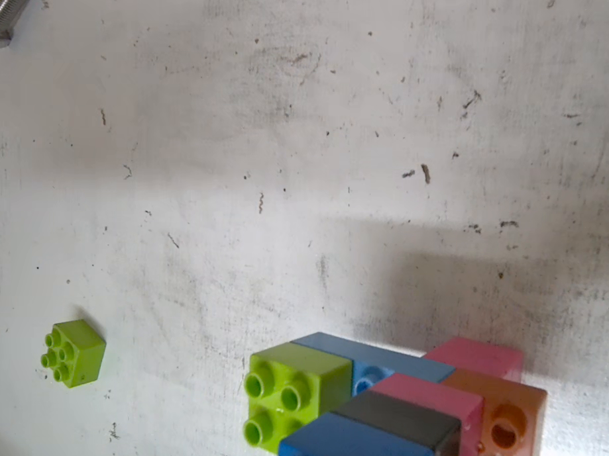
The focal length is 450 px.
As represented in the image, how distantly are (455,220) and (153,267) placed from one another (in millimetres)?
200

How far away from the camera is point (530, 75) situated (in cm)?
17.6

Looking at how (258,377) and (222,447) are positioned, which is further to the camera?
(222,447)

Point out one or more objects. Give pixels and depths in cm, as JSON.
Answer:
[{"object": "black brick", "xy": [400, 422], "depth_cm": 11.8}, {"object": "lime green brick", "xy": [295, 374], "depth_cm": 16.8}, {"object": "orange brick", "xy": [511, 435], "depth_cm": 13.3}, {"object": "light blue bar", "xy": [368, 355], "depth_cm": 18.0}, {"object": "steel bolt", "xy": [4, 7], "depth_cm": 38.4}]

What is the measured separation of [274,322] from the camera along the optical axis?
24.8cm

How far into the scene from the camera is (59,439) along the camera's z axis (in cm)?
36.6

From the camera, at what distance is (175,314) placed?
29.3 centimetres

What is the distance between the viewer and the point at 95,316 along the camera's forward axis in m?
0.340

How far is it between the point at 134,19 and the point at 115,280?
15.7cm

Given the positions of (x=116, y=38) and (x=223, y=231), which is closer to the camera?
(x=223, y=231)

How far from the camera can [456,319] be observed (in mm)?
189

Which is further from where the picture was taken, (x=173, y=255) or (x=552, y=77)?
(x=173, y=255)

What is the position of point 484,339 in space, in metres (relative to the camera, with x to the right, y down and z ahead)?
(0.079, 0.046, 0.181)

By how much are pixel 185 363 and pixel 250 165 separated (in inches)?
4.85

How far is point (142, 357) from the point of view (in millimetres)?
312

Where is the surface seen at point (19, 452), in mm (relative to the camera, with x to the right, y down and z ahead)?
(-233, 177, 399)

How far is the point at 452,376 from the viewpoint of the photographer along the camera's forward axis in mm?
154

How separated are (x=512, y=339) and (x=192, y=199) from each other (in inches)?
7.79
